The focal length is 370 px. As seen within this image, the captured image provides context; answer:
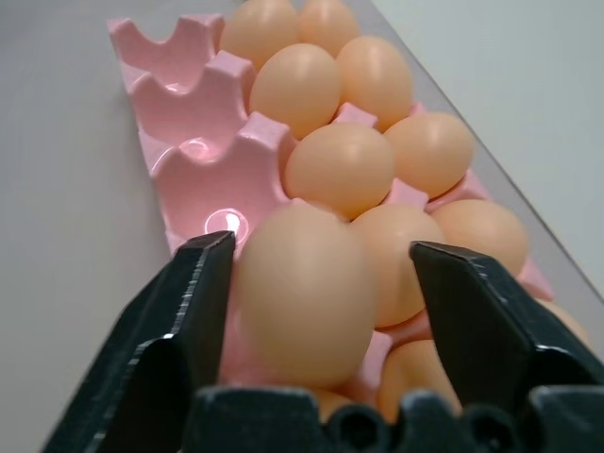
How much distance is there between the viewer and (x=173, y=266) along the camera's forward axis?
72 mm

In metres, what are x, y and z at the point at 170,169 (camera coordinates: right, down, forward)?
(-0.046, -0.021, 0.136)

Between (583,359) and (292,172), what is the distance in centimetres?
10.8

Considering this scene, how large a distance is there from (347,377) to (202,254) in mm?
56

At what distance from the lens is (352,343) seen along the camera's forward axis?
0.314ft

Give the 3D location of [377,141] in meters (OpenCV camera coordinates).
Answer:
(0.032, -0.034, 0.147)

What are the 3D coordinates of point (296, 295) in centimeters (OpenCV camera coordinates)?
(0.0, 1.6, 8.8)

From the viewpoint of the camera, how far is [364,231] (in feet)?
0.420

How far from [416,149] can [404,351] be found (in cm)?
8.8

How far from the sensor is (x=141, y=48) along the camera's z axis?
188 millimetres

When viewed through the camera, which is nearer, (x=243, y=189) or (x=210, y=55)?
(x=243, y=189)

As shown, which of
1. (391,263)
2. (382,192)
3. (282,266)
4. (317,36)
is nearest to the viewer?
(282,266)

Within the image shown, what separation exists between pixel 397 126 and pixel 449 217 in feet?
0.167

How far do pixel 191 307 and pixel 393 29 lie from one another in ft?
0.993

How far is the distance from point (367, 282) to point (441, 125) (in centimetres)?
10.0

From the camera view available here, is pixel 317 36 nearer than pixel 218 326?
No

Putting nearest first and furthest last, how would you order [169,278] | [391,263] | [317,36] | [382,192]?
[169,278], [391,263], [382,192], [317,36]

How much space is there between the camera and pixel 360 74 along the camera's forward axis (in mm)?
180

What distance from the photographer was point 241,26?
0.186 m

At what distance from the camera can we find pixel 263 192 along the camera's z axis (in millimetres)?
149

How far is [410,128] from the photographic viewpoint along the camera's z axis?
6.65 inches

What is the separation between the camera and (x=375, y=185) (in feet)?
0.468

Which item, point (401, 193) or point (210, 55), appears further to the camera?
point (210, 55)
